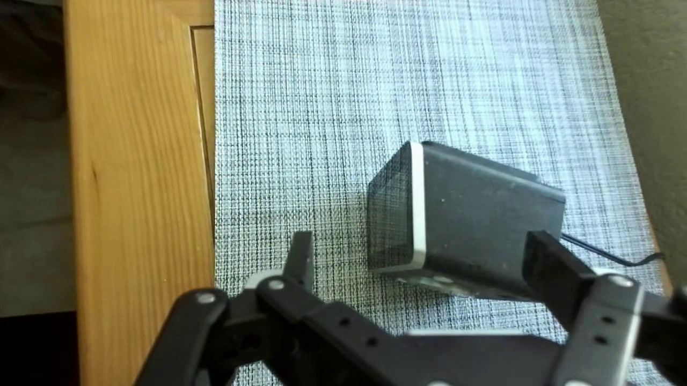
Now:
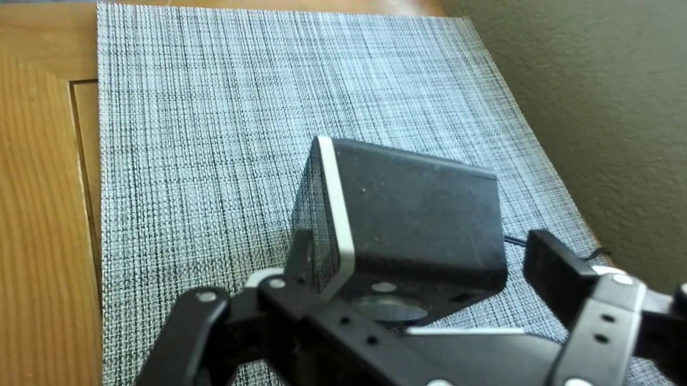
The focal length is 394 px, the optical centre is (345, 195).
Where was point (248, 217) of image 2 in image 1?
[332, 176]
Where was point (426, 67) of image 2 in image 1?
[527, 35]
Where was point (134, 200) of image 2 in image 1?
[240, 149]
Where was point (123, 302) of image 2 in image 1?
[230, 235]
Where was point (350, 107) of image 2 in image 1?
[439, 75]
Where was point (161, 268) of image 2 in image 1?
[259, 211]
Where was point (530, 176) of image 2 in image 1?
[606, 170]
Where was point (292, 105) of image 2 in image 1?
[384, 68]
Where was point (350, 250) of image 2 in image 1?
[422, 250]
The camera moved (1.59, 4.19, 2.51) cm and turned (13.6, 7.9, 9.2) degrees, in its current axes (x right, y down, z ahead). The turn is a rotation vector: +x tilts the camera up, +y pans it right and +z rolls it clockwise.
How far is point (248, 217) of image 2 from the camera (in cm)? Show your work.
In image 1: (332, 176)
Lens distortion: small
Without the rotation = (332, 176) rotated by (-13.6, -7.9, -9.2) degrees = (281, 278)
Disparity in y = 278 - 217 = 61 px
Pixels from centre = 278 - 195 = 83 px
Depth = (focal length · move down - pixels from centre · move ahead) / disparity = (394 · 4.19 - 83 · 2.51) / 61 = (1650.86 - 208.33) / 61 = 1442.53 / 61 = 23.6 cm
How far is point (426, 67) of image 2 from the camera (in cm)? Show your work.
In image 1: (527, 35)
Lens distortion: small
Without the rotation = (527, 35) rotated by (-13.6, -7.9, -9.2) degrees = (438, 121)
Disparity in y = 121 - 67 = 54 px
Pixels from centre = 121 - 195 = -74 px
Depth = (focal length · move down - pixels from centre · move ahead) / disparity = (394 · 4.19 - (-74) · 2.51) / 54 = (1650.86 - (-185.74)) / 54 = 1836.6 / 54 = 34.0 cm
